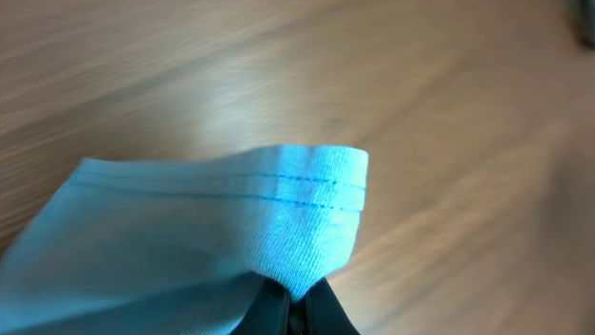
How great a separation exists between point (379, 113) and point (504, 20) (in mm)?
191

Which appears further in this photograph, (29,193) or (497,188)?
(497,188)

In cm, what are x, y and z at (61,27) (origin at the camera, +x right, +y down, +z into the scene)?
(-16.1, -9.5, 20.8)

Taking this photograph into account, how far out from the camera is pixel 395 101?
0.29 meters

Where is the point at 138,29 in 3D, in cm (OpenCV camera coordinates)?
(-11.6, -10.0, 22.2)

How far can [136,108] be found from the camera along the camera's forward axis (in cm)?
22.4

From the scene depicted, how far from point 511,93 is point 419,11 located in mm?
143

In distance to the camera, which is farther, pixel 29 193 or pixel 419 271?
pixel 419 271

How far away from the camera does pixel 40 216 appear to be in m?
0.21

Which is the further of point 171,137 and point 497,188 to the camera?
point 497,188

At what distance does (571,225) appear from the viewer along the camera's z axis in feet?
1.25

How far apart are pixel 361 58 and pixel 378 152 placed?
0.286 ft

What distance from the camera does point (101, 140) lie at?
0.22 meters

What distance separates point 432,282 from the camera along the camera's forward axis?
315mm

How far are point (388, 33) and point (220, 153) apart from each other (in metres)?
0.19

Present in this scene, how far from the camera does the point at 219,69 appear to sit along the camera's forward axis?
241 mm

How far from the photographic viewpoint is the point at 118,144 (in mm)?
221

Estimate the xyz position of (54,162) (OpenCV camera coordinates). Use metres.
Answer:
(-0.167, -0.003, 0.209)

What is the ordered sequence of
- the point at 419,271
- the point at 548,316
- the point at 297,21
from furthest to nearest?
the point at 548,316 > the point at 419,271 > the point at 297,21

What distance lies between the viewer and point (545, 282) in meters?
0.37

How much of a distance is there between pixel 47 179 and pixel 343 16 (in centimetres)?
26.3

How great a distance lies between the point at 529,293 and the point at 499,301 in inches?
1.84

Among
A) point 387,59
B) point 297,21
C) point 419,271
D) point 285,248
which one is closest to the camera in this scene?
point 285,248
